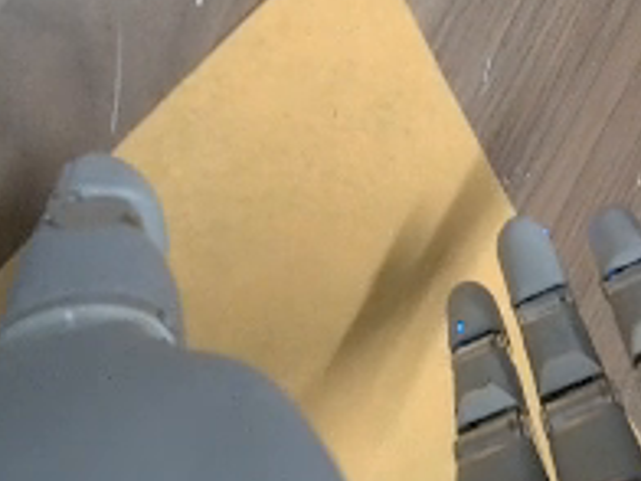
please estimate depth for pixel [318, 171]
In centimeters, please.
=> 21.0
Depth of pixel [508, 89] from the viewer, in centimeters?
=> 23.5
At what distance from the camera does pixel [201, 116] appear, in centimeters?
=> 19.1
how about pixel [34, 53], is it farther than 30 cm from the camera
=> Nope
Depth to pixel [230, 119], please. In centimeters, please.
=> 19.5
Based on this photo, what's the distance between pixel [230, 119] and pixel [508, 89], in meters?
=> 0.094
